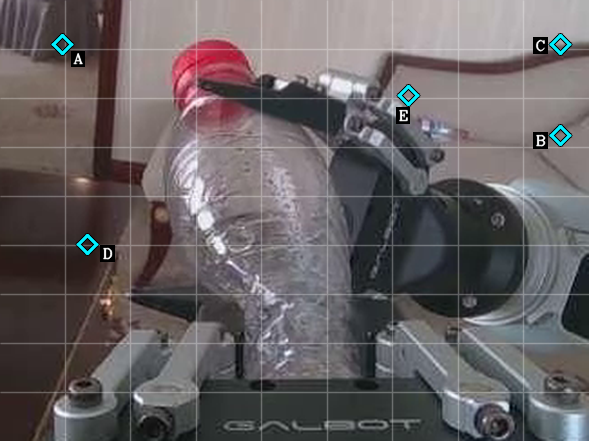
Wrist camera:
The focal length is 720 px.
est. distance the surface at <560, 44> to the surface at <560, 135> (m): 0.3
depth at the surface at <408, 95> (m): 2.6
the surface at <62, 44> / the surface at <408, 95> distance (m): 2.5
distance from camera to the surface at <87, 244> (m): 0.6
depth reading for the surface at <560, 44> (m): 2.5
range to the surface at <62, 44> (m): 4.2
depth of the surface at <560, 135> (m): 2.6
